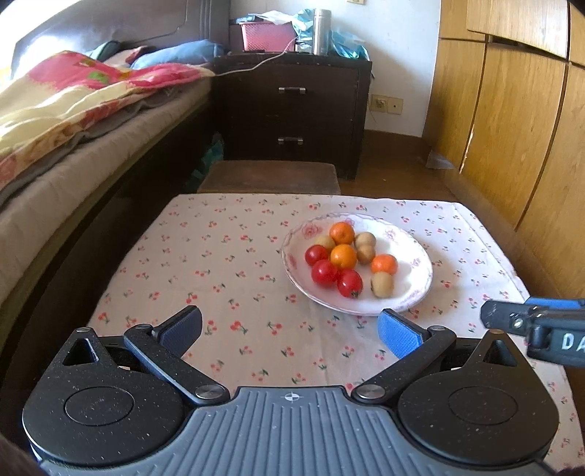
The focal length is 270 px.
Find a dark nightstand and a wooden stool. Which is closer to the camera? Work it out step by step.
Dark nightstand: pixel (293, 110), depth ≈ 90.4 cm
Wooden stool: pixel (270, 177), depth ≈ 54.5 cm
Depths: 54.5 < 90.4
Answer: wooden stool
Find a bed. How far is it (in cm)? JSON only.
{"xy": [73, 138], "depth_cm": 27.4}
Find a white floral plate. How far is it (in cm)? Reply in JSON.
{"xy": [412, 289], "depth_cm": 29.5}
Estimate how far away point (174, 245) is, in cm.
36.7
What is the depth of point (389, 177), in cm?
115.8
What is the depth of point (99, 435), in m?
0.037
